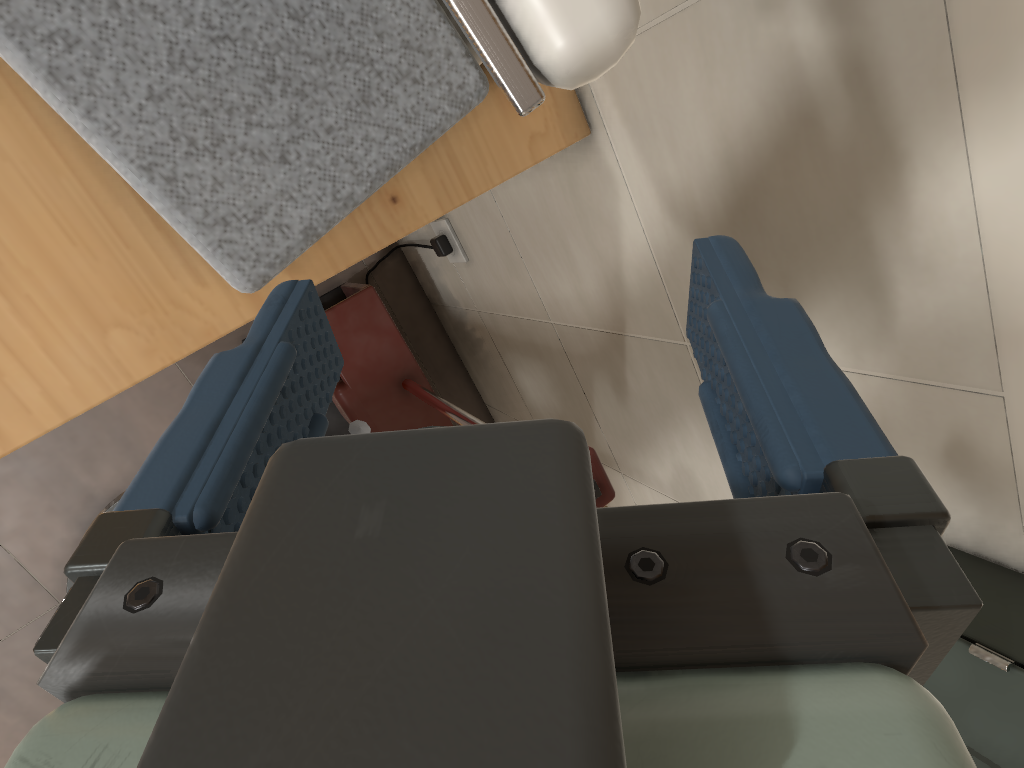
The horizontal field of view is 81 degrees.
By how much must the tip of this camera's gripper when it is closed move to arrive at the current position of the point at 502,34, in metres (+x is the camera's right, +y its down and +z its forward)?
(-0.001, -0.075, 0.007)

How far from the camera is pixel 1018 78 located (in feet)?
0.963

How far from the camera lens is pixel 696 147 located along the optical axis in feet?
1.595

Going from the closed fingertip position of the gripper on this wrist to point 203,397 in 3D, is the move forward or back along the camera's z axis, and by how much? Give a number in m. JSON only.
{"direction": "back", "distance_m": 0.039}

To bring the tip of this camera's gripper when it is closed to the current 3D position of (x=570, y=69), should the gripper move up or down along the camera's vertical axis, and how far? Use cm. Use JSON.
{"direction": "up", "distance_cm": 6.8}

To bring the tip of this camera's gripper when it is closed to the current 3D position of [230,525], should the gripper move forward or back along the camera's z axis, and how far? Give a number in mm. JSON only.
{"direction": "back", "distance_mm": 50}

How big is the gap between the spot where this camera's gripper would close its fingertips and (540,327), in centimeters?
81.4

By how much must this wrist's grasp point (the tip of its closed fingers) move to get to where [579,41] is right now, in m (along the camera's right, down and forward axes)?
(0.020, -0.072, 0.005)

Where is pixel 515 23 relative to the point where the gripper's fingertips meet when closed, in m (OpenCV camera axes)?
(0.003, -0.078, 0.007)

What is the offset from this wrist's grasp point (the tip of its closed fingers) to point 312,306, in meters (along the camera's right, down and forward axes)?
(-0.049, 0.001, -0.006)

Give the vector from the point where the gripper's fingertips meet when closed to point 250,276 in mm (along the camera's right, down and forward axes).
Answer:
(-170, -50, 234)

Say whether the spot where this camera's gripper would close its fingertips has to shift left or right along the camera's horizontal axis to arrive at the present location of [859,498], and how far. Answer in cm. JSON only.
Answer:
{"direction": "right", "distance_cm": 4.9}

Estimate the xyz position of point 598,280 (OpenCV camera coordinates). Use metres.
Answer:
(0.106, -0.127, 0.733)

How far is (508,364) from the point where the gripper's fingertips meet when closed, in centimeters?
105.6

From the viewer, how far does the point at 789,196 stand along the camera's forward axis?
43.9cm

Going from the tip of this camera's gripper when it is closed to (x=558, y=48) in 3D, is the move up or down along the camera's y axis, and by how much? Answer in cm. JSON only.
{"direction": "up", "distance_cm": 7.1}

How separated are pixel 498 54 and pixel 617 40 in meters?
0.033

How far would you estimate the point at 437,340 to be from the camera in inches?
57.96

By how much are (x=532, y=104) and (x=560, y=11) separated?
2.4cm

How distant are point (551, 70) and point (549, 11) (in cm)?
1.5
